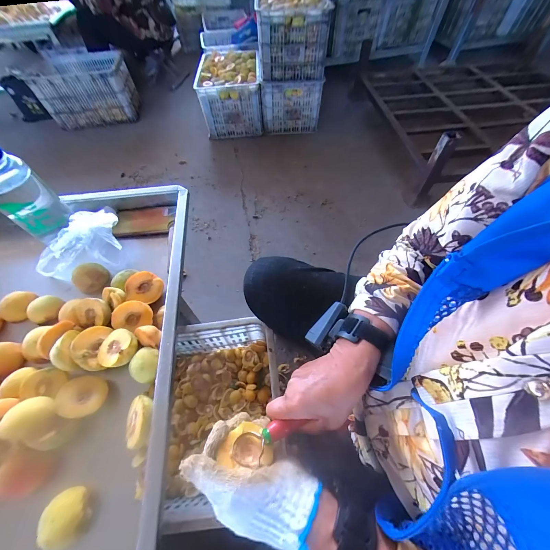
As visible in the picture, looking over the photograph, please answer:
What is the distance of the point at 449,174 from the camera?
3.549 ft

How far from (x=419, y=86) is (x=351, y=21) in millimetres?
593

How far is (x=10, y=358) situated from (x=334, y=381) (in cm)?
52.9

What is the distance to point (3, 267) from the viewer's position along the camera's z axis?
526mm

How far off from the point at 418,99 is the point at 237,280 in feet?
5.084

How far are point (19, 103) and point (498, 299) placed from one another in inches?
104.48

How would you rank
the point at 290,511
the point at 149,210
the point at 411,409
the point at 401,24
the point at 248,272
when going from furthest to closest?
1. the point at 401,24
2. the point at 149,210
3. the point at 248,272
4. the point at 411,409
5. the point at 290,511

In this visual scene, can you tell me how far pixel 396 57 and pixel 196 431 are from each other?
249.7 centimetres

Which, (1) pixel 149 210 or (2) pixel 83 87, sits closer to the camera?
(1) pixel 149 210

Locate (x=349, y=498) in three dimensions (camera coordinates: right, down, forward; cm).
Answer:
(7.3, 22.1, 24.0)

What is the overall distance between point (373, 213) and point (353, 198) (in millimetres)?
122

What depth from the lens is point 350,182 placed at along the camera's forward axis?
122.2 centimetres

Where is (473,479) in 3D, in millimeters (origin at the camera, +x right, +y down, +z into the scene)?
(127, 131, 156)

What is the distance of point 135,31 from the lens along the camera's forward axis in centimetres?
153.0

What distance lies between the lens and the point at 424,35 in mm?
1806

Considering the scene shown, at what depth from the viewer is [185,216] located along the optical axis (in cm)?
52.2

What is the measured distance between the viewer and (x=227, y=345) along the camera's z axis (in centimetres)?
67.3

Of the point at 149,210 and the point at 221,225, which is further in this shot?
the point at 221,225

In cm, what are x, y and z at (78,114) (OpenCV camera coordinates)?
(-125.3, -102.8, 155.0)

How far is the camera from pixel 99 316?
419 mm

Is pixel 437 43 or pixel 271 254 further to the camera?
pixel 437 43

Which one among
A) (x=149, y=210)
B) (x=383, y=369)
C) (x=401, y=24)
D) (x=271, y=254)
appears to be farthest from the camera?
(x=401, y=24)

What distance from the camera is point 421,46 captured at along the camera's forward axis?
5.964 feet
